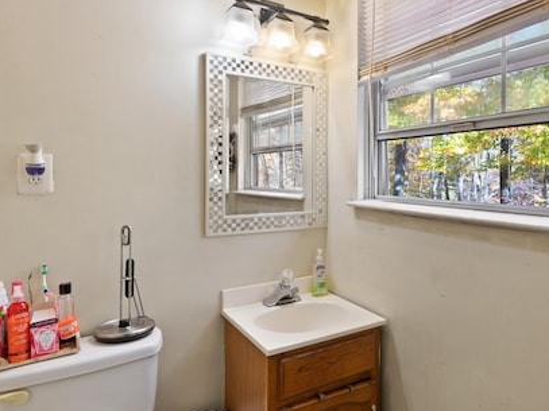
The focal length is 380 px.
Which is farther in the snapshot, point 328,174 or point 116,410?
point 328,174

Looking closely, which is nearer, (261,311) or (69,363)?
(69,363)

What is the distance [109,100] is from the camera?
56.5 inches

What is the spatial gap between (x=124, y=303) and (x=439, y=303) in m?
1.15

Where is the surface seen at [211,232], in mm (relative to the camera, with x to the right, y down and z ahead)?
(-254, 106, 1625)

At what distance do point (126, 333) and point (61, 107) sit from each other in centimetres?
81

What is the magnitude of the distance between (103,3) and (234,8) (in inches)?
18.9

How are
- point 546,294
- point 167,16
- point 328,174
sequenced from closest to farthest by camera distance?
point 546,294
point 167,16
point 328,174

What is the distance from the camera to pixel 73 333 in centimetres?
132

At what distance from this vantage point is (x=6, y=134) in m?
1.32

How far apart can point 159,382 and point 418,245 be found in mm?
1145

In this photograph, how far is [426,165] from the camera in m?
1.45

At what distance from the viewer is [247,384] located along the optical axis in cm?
148

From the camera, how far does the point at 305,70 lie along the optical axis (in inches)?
69.3

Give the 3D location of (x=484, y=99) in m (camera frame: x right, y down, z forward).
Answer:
(0.72, -0.37, 1.19)

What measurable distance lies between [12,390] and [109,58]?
1.09m

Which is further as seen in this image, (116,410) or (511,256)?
(116,410)

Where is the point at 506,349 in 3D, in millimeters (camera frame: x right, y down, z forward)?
(689, 424, 1070)

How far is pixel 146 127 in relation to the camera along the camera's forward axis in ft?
4.90

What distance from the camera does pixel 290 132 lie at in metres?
1.78

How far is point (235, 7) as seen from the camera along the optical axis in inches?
60.3

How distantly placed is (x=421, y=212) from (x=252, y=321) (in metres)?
0.80

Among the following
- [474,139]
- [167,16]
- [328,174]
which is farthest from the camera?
[328,174]
